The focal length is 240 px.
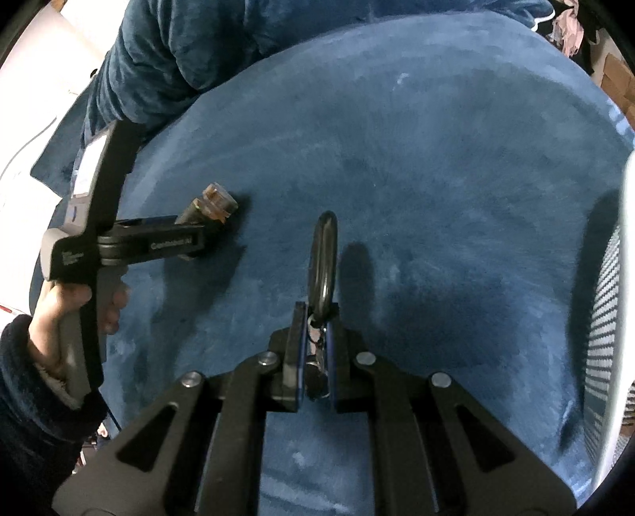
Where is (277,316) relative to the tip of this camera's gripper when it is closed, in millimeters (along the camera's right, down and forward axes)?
(-28, 11, 51)

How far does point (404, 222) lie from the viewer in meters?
0.164

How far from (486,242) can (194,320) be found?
258 millimetres

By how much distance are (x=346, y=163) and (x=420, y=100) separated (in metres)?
0.117

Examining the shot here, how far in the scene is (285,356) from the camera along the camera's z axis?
3.23 inches

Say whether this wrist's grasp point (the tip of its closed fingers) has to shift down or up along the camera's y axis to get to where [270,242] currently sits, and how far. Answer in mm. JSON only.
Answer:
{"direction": "up", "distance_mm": 47}

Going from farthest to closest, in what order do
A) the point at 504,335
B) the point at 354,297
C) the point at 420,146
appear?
the point at 420,146, the point at 354,297, the point at 504,335

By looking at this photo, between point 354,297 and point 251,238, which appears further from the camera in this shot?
point 251,238

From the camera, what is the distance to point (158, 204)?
34.8 centimetres

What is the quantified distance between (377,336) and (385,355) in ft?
0.044

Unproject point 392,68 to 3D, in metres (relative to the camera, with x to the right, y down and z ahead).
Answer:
(0.105, -0.246, 0.243)

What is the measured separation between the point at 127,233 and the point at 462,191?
0.235 m

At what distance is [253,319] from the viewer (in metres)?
0.188

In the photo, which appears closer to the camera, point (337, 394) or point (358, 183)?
point (337, 394)

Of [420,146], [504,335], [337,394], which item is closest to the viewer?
[337,394]

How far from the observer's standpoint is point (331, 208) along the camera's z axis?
0.196 m

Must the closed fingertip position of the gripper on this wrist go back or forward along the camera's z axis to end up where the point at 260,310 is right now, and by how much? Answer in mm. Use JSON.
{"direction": "forward", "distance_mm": 59}

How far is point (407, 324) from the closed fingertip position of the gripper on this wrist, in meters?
0.058

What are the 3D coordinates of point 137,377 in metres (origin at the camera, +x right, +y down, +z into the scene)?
(-0.229, 0.161, 0.226)

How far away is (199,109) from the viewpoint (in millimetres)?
451

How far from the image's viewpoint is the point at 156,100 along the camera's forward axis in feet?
1.442

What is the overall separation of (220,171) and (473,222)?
0.292 m

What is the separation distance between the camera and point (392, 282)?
152mm

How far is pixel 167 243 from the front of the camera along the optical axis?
15.3 centimetres

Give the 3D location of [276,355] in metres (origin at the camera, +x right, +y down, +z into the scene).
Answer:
(-0.013, 0.036, 0.081)

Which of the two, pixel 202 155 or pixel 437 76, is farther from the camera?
pixel 202 155

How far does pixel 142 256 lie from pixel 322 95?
27.8 centimetres
